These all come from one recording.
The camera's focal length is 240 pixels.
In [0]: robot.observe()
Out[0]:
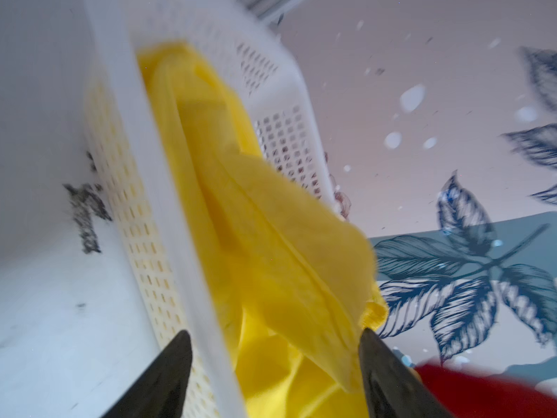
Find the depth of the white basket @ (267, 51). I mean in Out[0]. About 23.9 cm from the camera.
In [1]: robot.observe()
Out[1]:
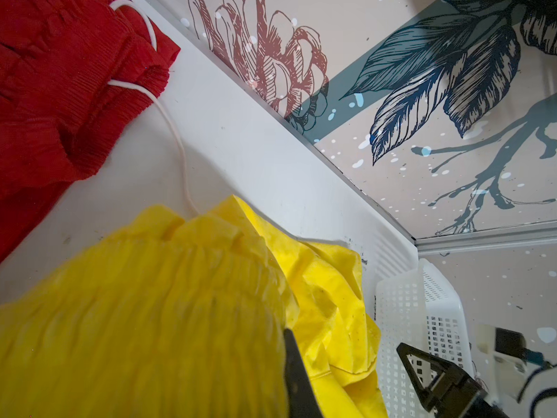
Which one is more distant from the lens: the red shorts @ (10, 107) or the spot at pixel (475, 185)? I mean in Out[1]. The spot at pixel (475, 185) is the more distant one.
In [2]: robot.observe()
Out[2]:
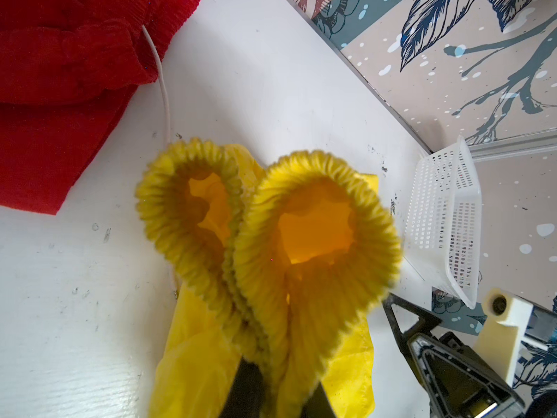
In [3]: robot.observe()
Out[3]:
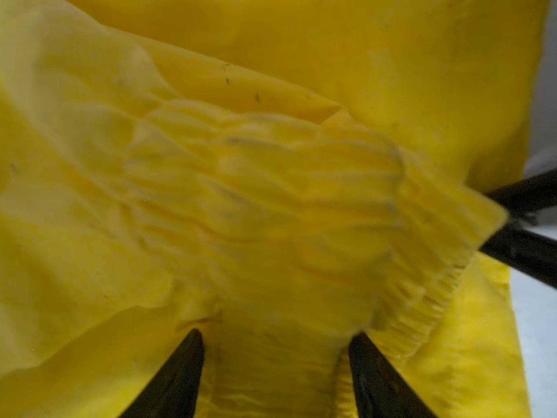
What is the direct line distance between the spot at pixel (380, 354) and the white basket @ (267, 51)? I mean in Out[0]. About 25.5 cm apart.
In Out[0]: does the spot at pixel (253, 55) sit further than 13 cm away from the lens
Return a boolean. True
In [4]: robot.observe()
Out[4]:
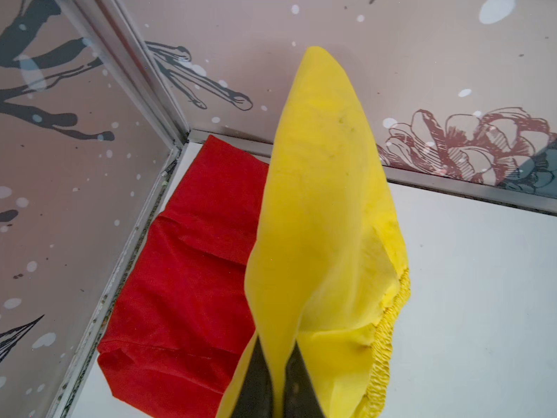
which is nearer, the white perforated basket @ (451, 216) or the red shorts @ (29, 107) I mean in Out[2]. The red shorts, I think.
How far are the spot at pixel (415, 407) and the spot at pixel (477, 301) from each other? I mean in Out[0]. Around 45.8 cm.
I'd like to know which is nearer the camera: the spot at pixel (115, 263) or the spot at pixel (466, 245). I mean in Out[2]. The spot at pixel (115, 263) is nearer.
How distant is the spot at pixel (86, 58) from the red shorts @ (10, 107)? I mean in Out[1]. Straight line: 6.4 cm.
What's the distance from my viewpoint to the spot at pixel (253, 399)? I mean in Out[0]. It's about 14.7 cm away.
